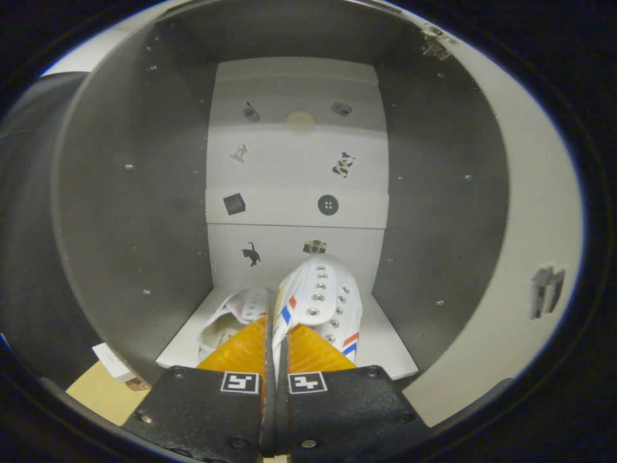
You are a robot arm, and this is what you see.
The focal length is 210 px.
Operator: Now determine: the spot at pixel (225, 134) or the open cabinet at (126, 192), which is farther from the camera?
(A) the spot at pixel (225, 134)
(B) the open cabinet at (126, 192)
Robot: A
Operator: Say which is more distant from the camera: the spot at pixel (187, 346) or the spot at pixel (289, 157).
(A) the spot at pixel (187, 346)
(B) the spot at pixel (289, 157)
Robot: B
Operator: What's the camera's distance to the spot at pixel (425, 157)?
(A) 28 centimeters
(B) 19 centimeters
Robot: A
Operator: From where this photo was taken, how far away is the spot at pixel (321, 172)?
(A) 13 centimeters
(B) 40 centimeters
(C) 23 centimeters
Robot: B
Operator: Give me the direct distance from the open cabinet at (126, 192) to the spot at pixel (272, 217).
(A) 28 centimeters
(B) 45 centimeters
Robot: A
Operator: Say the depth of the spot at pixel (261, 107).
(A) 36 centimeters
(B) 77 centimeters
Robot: A
